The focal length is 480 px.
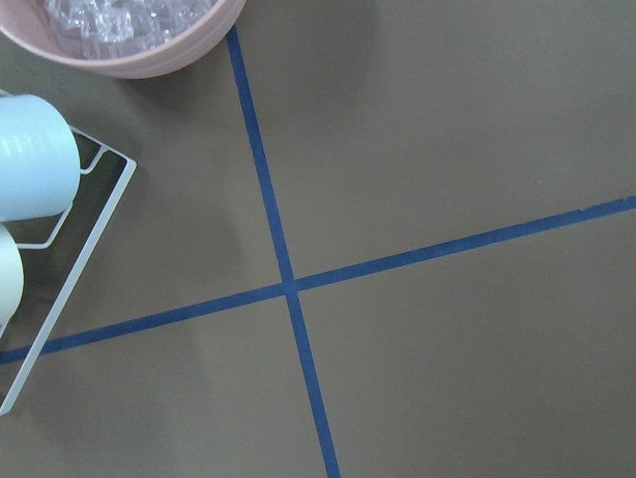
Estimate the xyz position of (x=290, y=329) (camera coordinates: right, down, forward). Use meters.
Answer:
(-0.020, 0.066, 0.354)

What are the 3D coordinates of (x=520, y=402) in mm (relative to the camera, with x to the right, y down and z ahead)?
(149, 120, 353)

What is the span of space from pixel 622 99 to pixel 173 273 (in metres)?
0.358

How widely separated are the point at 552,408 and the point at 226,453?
0.242 metres

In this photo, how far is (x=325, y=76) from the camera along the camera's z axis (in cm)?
34.8

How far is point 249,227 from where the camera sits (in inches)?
13.85

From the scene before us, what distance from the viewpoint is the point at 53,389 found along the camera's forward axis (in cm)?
34.7

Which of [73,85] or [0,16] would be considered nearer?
[0,16]

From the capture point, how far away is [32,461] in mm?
344

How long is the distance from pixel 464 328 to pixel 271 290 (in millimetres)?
143

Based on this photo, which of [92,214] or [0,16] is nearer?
[0,16]

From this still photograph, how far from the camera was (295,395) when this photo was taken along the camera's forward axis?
35.4 centimetres

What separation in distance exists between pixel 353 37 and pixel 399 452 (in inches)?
11.86

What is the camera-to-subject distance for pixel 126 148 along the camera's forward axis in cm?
34.9

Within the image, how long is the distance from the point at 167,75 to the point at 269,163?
9.9cm

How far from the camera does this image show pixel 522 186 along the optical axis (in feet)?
1.161

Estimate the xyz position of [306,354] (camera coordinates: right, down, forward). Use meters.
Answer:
(-0.009, 0.084, 0.353)

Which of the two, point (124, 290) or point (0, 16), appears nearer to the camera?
point (0, 16)

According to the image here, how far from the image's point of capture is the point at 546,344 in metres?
0.355

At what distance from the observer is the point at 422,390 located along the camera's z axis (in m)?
0.348

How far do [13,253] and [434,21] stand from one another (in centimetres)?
32.3
